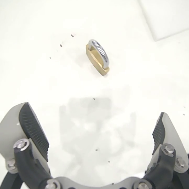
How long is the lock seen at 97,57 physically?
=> around 0.050 m
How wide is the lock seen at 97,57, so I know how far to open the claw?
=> around 0.025 m
